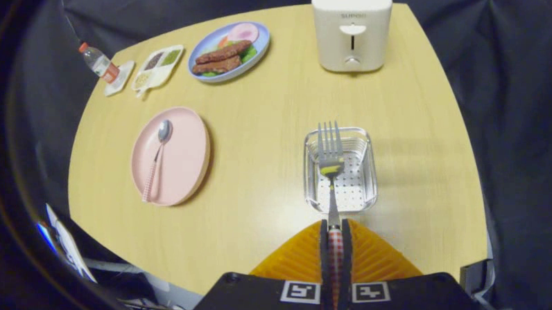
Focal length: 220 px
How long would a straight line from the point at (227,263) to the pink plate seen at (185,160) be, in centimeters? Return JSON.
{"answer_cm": 21.7}
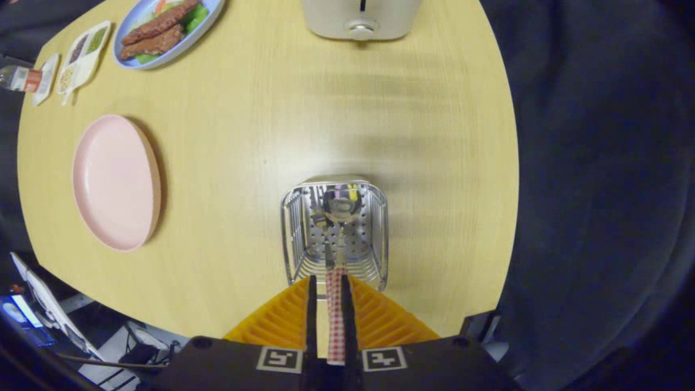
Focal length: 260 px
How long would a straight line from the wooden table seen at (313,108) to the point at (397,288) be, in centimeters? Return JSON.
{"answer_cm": 26.1}
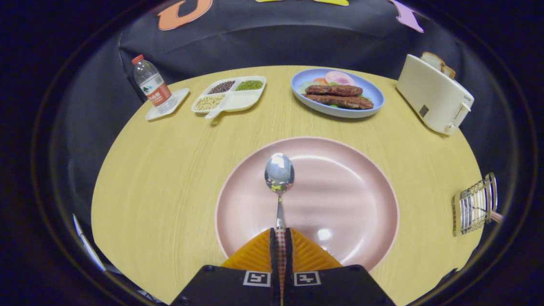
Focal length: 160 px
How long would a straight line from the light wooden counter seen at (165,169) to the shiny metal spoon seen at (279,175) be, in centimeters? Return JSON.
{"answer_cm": 20.2}
